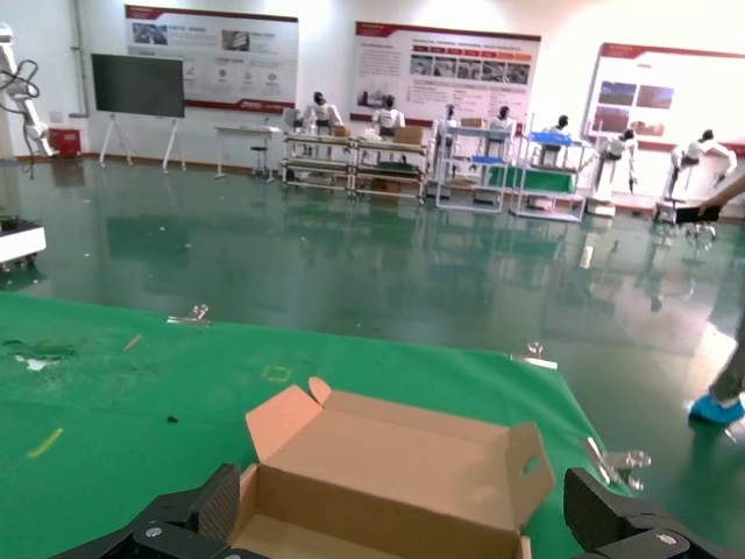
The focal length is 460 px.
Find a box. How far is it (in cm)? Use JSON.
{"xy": [396, 467], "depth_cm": 47.2}
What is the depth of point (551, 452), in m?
0.551
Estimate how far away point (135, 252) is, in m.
3.292
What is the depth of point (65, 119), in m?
5.933
